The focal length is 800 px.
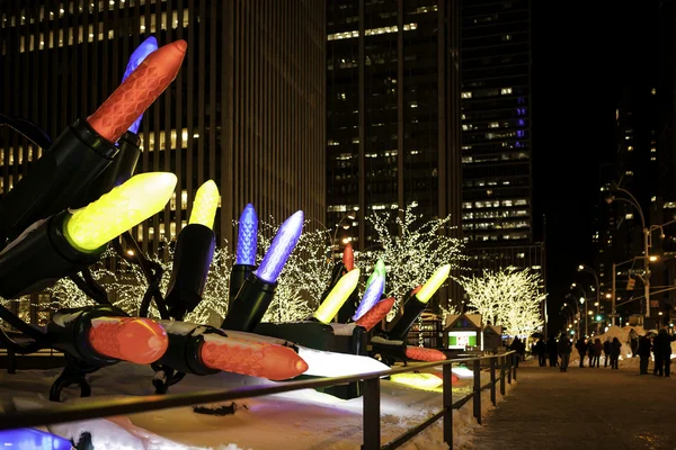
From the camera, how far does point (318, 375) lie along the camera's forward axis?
12.4 m

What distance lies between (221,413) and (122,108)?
3382 millimetres

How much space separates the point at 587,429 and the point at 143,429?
703 centimetres

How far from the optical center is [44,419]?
258 cm

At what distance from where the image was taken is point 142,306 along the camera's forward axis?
1069 centimetres

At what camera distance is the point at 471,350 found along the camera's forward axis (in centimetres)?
2812

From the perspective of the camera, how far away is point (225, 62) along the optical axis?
7831 centimetres

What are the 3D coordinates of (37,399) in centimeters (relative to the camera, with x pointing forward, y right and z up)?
(873, -330, -192)

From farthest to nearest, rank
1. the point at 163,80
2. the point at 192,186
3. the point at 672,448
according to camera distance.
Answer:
1. the point at 192,186
2. the point at 672,448
3. the point at 163,80

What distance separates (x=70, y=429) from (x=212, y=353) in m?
1.76

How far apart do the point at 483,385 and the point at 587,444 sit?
14.0 feet

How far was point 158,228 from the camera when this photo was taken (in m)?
79.7

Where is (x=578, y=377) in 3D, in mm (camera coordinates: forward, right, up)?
(27859, 8429, -5350)

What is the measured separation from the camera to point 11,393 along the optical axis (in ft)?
29.9

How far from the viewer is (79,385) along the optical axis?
383 inches

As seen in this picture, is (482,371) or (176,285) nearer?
(176,285)

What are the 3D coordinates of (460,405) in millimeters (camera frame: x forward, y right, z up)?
(11492, 1767, -2614)

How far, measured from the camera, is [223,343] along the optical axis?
845 centimetres

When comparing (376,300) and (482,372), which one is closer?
(482,372)

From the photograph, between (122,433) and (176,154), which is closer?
(122,433)

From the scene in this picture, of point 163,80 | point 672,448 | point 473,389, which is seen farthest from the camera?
point 473,389

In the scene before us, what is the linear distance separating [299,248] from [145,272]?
6593 centimetres

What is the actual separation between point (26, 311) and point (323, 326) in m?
67.0
